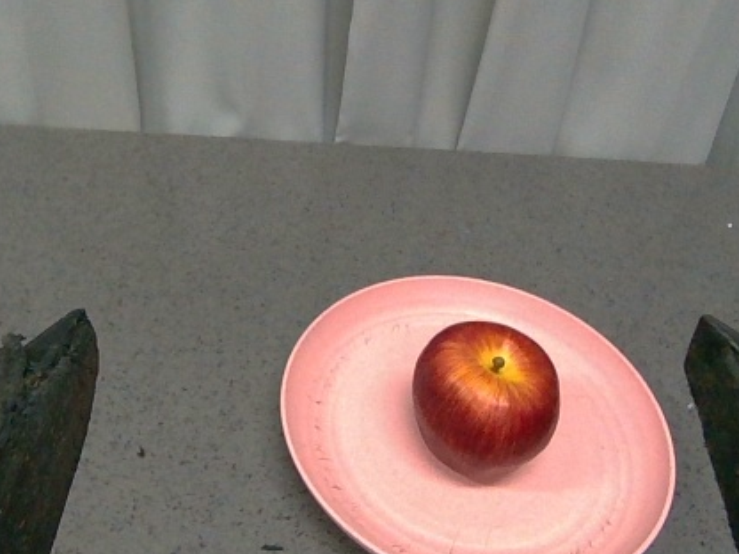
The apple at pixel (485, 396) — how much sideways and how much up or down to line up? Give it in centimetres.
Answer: right by 7.5cm / down by 20.0cm
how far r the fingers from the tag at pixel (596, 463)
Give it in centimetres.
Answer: tag not found
